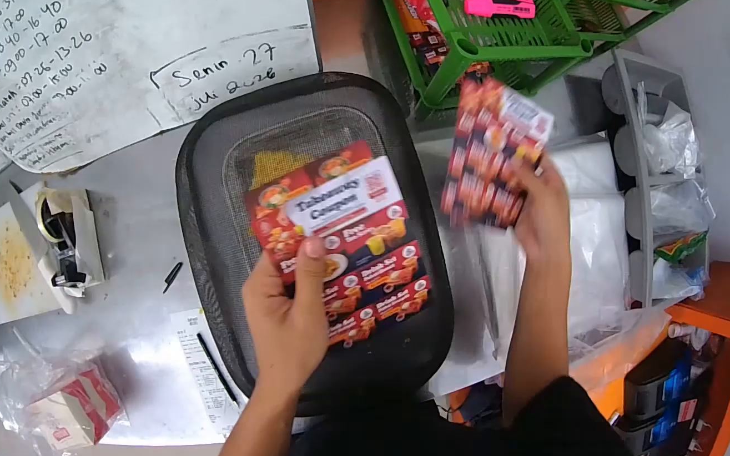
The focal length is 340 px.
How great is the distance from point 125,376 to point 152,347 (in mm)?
99

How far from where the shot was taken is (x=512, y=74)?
1.517ft

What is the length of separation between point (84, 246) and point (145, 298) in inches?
5.43

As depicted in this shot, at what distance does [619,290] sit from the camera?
0.49m

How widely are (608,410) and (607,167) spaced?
0.53 metres

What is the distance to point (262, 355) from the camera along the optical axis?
23.8cm

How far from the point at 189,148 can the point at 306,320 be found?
0.38 m

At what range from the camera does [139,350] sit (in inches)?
18.21

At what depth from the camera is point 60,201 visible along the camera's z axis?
0.37 metres

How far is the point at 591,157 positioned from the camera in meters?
0.51

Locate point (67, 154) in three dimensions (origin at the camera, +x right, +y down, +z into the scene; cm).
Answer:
(-51.0, -12.6, 40.8)

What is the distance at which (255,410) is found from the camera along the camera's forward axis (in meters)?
0.25

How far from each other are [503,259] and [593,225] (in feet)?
0.60

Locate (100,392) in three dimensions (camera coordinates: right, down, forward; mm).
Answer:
(-485, 308, 430)

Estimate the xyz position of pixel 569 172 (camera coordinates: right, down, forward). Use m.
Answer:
(0.352, -0.094, 0.504)

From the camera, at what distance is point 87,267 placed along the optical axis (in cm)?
41.2

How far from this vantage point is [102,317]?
1.477 ft

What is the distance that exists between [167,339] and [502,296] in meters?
0.55
